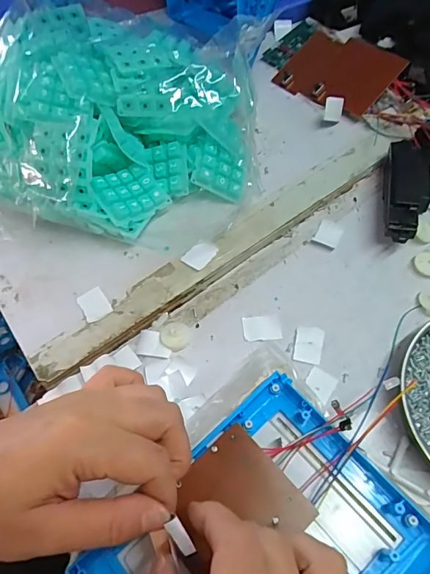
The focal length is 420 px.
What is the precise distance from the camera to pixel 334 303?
34.2 cm

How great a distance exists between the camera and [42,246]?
36.6 cm

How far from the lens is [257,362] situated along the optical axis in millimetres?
296

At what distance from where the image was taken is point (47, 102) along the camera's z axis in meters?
0.334

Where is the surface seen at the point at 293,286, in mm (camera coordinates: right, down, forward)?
(65, 0, 352)

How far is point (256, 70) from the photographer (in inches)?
19.07

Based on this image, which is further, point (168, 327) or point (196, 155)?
point (196, 155)

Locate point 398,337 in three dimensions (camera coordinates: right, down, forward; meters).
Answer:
(0.140, 0.038, 0.324)

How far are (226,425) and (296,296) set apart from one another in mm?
130

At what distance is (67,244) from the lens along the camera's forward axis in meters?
0.370

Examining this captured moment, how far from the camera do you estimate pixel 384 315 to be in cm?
33.5

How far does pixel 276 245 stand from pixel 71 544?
264 mm

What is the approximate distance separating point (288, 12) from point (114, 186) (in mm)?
327

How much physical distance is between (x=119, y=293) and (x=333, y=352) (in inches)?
6.86

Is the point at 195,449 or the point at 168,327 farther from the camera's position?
the point at 168,327

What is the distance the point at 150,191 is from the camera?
364 millimetres

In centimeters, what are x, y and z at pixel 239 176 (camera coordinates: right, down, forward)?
(2.2, -9.9, 38.0)

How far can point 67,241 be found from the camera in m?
0.370

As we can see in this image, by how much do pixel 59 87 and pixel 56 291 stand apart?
0.542 feet

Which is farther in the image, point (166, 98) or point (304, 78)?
point (304, 78)

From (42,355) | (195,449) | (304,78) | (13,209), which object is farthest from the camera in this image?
(304,78)

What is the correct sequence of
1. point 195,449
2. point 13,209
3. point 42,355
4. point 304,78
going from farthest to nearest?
point 304,78 > point 13,209 > point 42,355 > point 195,449

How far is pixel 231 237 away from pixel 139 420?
0.609ft
